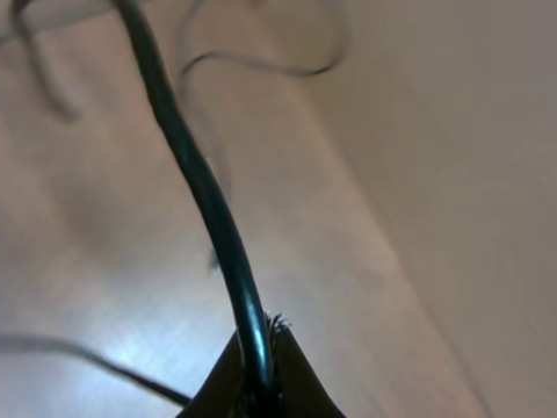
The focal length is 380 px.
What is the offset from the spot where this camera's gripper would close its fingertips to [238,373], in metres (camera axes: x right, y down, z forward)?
(-0.004, -0.004, -0.027)

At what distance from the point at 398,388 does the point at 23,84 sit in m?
0.635

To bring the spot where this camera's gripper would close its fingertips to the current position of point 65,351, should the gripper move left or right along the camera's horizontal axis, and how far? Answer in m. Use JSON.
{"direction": "left", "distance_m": 0.217}

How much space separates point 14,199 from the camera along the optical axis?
1.264 feet

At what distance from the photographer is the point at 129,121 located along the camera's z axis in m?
0.455

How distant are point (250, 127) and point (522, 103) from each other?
0.321m

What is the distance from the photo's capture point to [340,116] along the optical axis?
0.539m

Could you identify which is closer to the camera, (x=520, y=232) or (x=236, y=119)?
(x=520, y=232)

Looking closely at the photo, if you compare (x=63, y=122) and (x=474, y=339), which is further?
(x=474, y=339)

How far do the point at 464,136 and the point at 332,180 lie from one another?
0.202 meters

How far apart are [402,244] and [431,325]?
5.95 inches

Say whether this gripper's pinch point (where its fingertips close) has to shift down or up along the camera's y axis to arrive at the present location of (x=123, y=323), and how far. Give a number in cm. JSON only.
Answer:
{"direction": "down", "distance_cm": 9.2}

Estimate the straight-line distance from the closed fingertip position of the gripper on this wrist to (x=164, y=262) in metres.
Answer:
0.373

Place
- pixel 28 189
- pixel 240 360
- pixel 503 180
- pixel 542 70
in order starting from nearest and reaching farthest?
pixel 240 360 → pixel 542 70 → pixel 28 189 → pixel 503 180

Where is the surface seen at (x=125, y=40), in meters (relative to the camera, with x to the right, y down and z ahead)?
(-0.194, -0.215, 0.471)

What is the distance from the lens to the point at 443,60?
0.402m

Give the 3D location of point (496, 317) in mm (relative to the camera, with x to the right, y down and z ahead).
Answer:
(297, 148, 519)

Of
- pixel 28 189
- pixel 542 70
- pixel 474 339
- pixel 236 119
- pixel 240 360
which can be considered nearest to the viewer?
pixel 240 360

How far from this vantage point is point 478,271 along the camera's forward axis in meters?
0.503

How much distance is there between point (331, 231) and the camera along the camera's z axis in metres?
0.560

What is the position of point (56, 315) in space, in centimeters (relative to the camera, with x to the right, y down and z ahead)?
(-23.1, 11.0, 38.3)

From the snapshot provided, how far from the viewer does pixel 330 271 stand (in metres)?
0.547

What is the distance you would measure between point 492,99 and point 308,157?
0.252 m

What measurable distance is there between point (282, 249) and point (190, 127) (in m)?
0.203

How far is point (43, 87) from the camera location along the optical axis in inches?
16.44

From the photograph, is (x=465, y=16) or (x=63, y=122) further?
(x=63, y=122)

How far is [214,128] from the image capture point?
50.5cm
